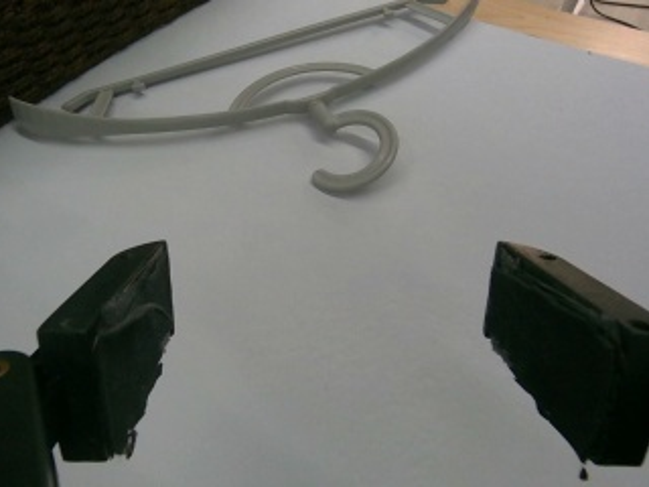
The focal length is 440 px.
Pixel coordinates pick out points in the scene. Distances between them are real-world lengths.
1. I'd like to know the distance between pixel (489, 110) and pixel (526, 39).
107 mm
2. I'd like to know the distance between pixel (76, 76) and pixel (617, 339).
404 mm
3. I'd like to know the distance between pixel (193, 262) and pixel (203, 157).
87 mm
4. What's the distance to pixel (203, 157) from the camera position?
303 mm
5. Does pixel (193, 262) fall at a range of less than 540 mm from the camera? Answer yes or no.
Yes
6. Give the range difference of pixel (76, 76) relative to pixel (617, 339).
279 mm
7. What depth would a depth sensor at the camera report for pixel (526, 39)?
392 mm
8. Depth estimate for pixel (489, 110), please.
337 mm
